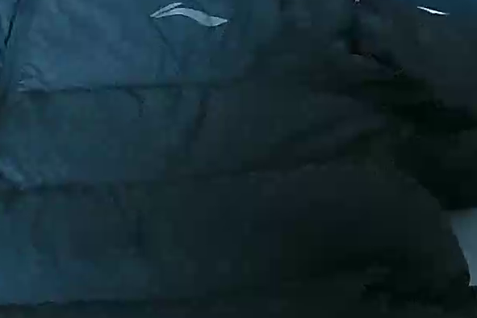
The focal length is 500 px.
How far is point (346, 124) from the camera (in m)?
0.264
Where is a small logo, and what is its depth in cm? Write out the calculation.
Position in the image: (172, 8)
Endpoints: (160, 8), (228, 20)
Span in the image = √((228 − 160)² + (20 − 8)²) = 69 px
Real span ≈ 4.4 cm
Depth = focal length × real span / span in the image = 500 × 4.4 / 69 = 31.9 cm
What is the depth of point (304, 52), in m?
0.299
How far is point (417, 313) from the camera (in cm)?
21.4
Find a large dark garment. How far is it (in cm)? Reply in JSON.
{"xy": [154, 147], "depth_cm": 24.1}
